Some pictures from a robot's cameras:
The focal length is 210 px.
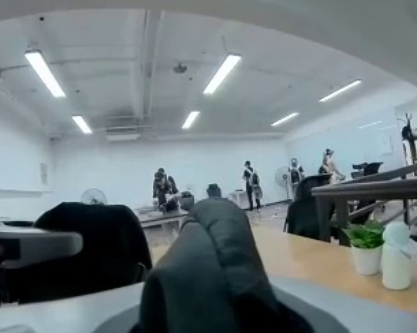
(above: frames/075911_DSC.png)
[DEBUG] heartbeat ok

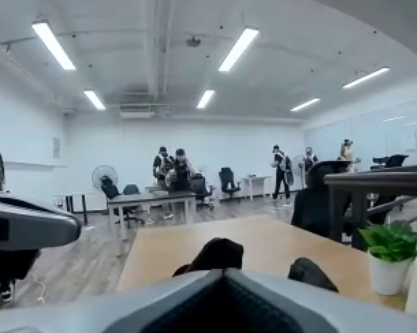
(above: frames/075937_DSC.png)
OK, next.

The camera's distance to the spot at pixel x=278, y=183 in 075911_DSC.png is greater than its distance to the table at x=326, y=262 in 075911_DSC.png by 6.28 m.
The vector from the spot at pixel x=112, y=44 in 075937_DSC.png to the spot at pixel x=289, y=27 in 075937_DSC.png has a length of 3.35 m.
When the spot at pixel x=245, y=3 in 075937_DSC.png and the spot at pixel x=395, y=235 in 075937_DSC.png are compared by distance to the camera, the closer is the spot at pixel x=395, y=235 in 075937_DSC.png.
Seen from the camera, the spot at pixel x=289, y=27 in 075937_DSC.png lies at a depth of 3.31 m.
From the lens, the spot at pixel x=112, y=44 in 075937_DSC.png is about 3.39 m away.
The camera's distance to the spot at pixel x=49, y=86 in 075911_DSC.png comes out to 2.66 m.
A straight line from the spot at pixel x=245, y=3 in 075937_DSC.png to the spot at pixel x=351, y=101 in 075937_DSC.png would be 4.41 m long.
